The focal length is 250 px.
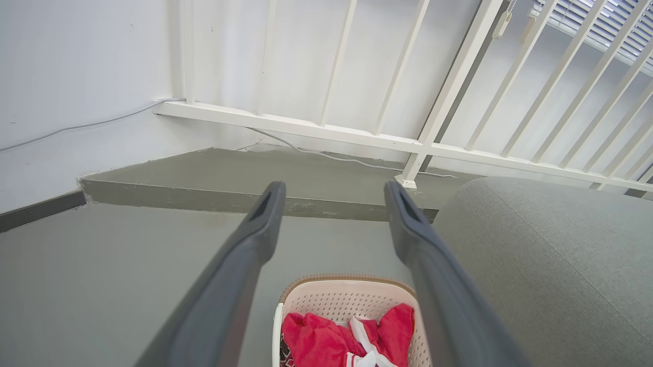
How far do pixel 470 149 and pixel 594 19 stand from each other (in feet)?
1.820

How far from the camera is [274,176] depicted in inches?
33.20

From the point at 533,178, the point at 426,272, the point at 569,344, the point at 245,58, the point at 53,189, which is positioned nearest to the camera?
the point at 426,272

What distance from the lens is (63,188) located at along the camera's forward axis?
1.962 ft

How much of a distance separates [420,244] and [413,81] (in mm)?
1072

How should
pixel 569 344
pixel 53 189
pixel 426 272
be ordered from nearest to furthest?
pixel 426 272, pixel 569 344, pixel 53 189

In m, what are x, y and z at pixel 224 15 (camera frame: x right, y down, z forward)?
(-0.292, -0.462, 0.704)

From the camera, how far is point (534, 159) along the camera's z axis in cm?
107.8

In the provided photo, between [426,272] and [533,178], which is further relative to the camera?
[533,178]

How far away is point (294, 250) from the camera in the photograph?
2.287ft

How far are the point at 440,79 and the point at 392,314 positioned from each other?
0.917m

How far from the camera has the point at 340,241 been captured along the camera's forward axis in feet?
2.508

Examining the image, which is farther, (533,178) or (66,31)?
(533,178)

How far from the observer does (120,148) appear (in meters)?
0.663

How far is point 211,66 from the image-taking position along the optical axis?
0.752 m

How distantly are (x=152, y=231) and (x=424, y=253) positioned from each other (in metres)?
0.746

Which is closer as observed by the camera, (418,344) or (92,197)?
(418,344)

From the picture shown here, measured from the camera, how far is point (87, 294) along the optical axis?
1.554ft

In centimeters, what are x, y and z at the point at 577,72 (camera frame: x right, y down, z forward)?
(97.4, -40.2, 91.3)

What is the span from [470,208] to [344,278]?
35.3cm

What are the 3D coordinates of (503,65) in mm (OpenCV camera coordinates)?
(711, -442, 968)

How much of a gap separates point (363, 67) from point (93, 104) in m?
0.846

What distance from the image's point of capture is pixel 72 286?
0.477 metres
